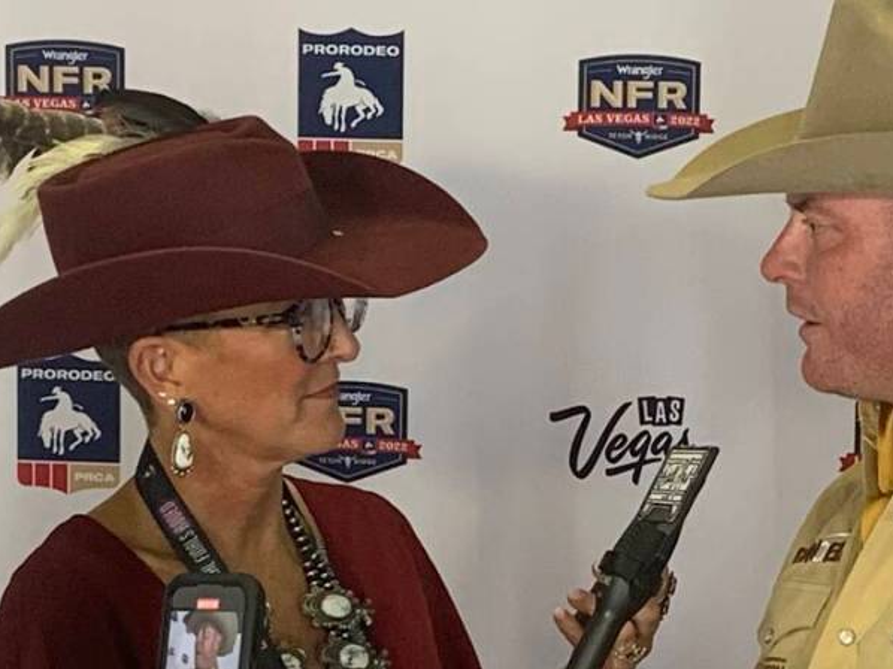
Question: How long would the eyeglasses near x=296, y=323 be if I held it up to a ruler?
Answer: approximately 13.4 centimetres

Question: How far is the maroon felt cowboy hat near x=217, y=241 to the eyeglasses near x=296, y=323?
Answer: approximately 7.8 centimetres

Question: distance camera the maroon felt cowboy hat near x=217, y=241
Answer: approximately 174.9 centimetres

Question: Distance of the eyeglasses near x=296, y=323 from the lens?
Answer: approximately 178.7 centimetres

